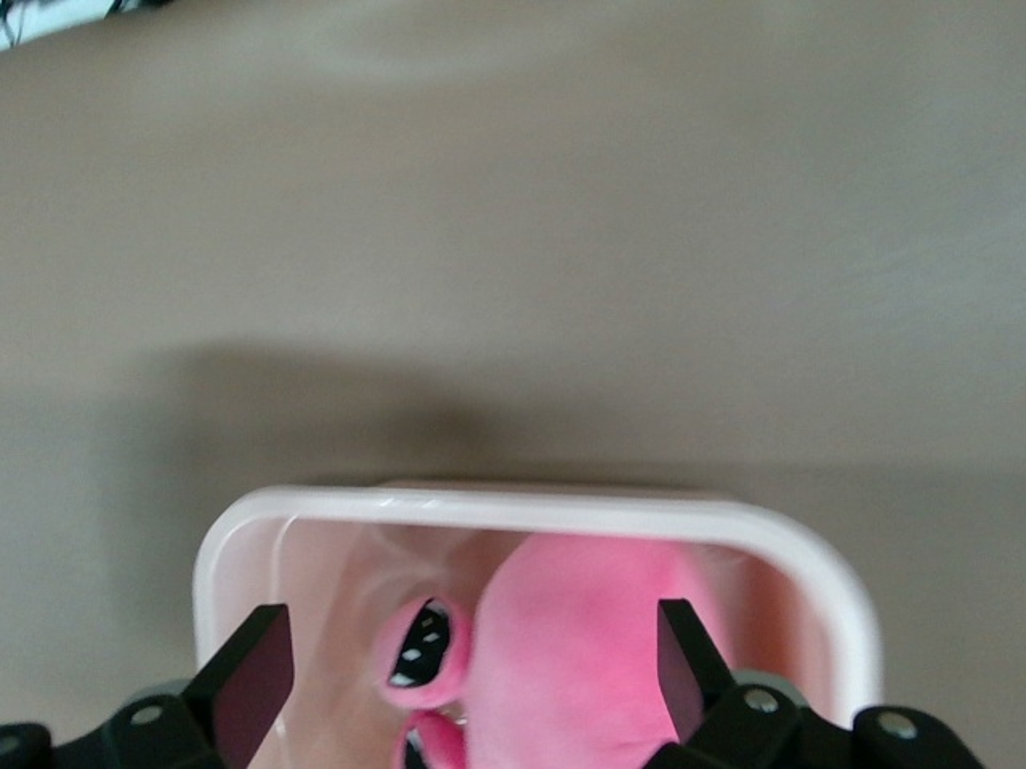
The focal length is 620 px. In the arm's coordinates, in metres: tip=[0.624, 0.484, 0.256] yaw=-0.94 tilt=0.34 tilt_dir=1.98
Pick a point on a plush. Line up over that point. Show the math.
Plush: at (553, 681)
Going straight down, the gripper lands at: (572, 513)
Gap right in the image: about -0.012 m
Gap up in the image: about -0.081 m
Image right, in the arm's axes = (cos(yaw), sin(yaw)) = (cos(-0.94), sin(-0.94)) = (0.590, -0.808)
Image up, in the arm's axes = (-sin(yaw), cos(yaw)) = (0.808, 0.590)
Move = gap right * image right + gap up * image up = -0.012 * (0.590, -0.808) + (-0.081) * (0.808, 0.590) = (-0.073, -0.038) m
Target = tip + move = (0.624, 0.484) + (-0.073, -0.038) = (0.551, 0.446) m
Length of the move = sqrt((-0.073)^2 + (-0.038)^2) = 0.082 m
Lined up before the move (within 0.02 m)? 0.082 >= 0.02, so no
